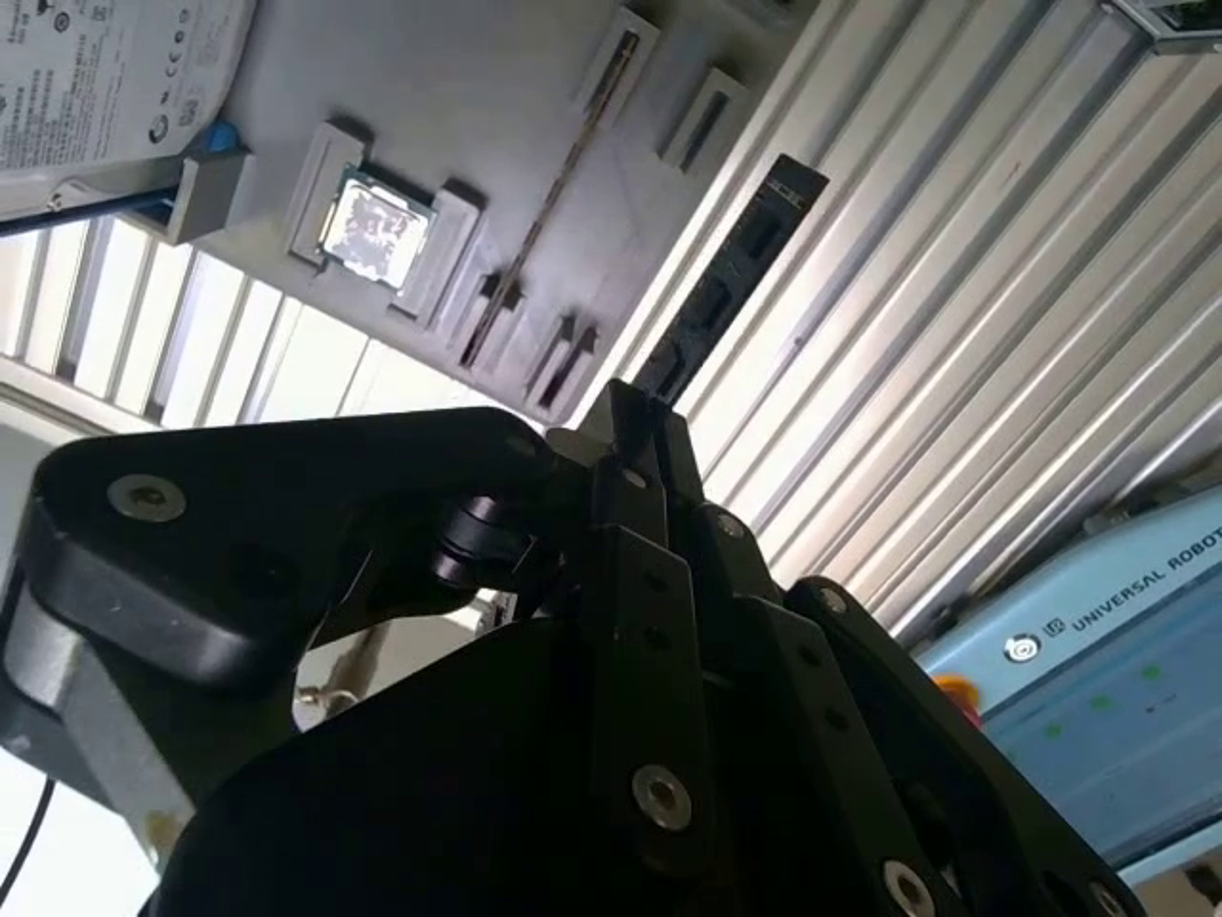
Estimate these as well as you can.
The ribbed metal table at <993, 344> is how far from the camera? Roughly is fine.
=> roughly 324mm
What's the real length of the ram at <739, 264>, longest dimension? Roughly is fine.
=> roughly 52mm
